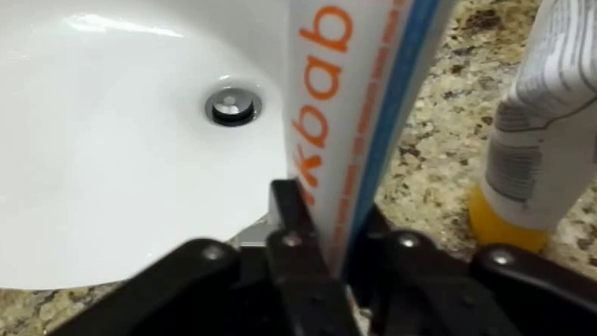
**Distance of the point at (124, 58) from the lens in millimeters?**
I'd estimate 502 mm.

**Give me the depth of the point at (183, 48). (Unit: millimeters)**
Around 522 mm.

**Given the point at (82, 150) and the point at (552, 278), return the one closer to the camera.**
The closer one is the point at (552, 278).

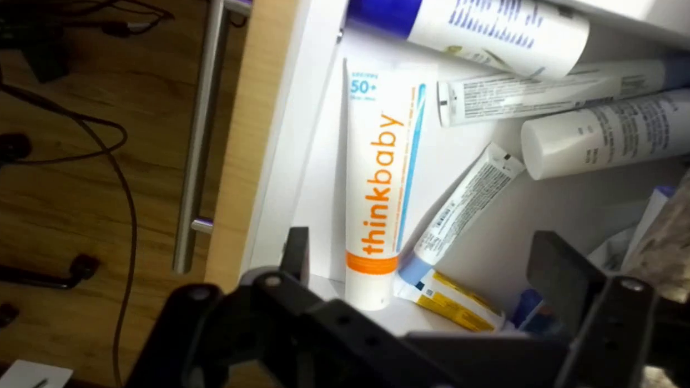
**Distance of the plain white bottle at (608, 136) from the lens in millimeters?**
I'd estimate 231 mm.

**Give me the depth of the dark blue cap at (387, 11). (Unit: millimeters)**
Around 209 mm.

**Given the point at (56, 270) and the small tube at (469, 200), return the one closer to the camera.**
The closer one is the small tube at (469, 200).

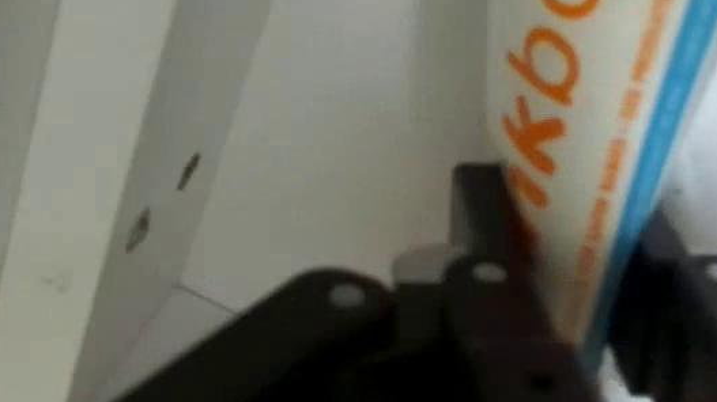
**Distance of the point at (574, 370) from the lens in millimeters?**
I'd estimate 100 mm.

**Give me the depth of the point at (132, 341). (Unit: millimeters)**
Around 210 mm.

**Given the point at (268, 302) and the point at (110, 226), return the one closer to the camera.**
The closer one is the point at (268, 302).

